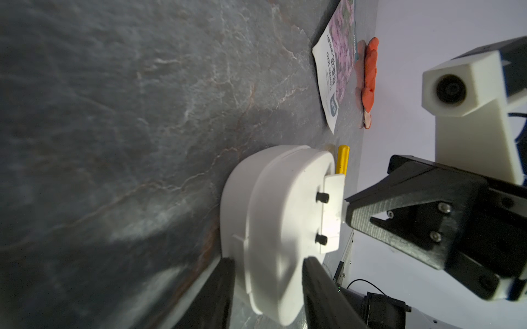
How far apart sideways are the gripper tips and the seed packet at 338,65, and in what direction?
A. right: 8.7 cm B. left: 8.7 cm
A
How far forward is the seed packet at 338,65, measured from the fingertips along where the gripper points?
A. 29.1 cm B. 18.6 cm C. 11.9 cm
B
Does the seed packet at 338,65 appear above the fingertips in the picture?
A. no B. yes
B
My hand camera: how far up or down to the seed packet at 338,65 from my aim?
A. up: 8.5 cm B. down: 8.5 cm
A
